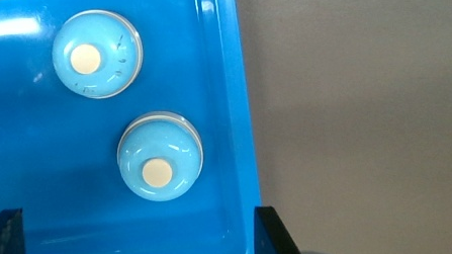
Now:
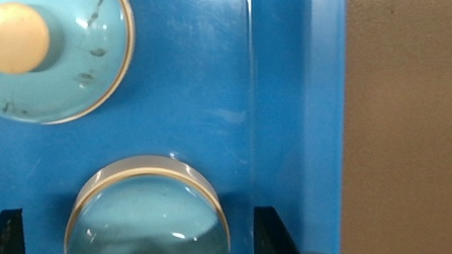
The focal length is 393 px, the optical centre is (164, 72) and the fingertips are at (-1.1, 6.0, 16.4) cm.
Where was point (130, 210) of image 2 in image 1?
[147, 134]
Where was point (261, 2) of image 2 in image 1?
[204, 26]
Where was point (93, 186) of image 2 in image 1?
[130, 126]
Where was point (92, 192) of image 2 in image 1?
[130, 129]
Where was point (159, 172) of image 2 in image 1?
[161, 117]
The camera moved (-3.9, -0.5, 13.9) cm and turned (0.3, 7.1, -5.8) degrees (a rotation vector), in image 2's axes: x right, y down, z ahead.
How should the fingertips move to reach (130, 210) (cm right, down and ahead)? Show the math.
Same point in image 1: (147, 134)
Lens distortion: small
With the camera's turn undone = (147, 134) rotated by (-0.3, -7.1, 5.8) degrees = (91, 132)
Disparity in y = 132 - 210 = -78 px
Pixels from centre = 132 - 72 = 60 px
Depth = (focal length * move down - pixels from centre * move ahead) / disparity = (393 * (-0.5) - 60 * 13.9) / (-78) = (-196.5 - 834) / (-78) = -1030.5 / (-78) = 13.2 cm
Right of the camera = (x - centre x) * depth / focal length = (130 - 164) * 13.2 / 393 = -1.1 cm
Down from the camera = (y - centre y) * depth / focal length = (210 - 72) * 13.2 / 393 = 4.6 cm
Offset = (right, down, depth) - fingertips = (-1.1, 4.6, 13.2) - (-1.1, 6.0, 16.4) = (0.0, -1.4, -3.2) cm
Between the fingers? maybe
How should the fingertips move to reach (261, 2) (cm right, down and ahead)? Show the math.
Same point in image 1: (204, 26)
Lens distortion: small
With the camera's turn undone = (204, 26) rotated by (-0.3, -7.1, 5.8) degrees = (160, 30)
Disparity in x = 160 - 261 = -101 px
Pixels from centre = 160 - 164 = -4 px
Depth = (focal length * move right - pixels from centre * move ahead) / disparity = (393 * (-3.9) - (-4) * 13.9) / (-101) = (-1532.7 - (-55.6)) / (-101) = -1477.1 / (-101) = 14.6 cm
Right of the camera = (x - centre x) * depth / focal length = (261 - 164) * 14.6 / 393 = 3.6 cm
Down from the camera = (y - centre y) * depth / focal length = (2 - 72) * 14.6 / 393 = -2.6 cm
Offset = (right, down, depth) - fingertips = (3.6, -2.6, 14.6) - (-1.1, 6.0, 16.4) = (4.7, -8.6, -1.8) cm
Between the fingers? no
